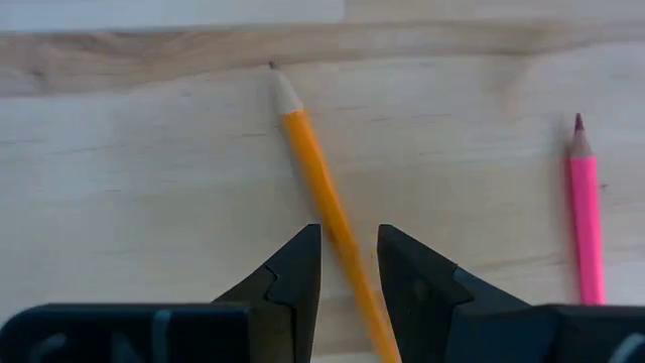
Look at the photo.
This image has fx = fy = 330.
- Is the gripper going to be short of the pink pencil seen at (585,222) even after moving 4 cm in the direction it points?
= no
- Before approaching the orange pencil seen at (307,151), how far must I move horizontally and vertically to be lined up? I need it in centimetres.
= 1.5 to the left / 3.0 up
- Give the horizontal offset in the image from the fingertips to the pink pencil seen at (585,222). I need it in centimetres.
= 9.3 to the right
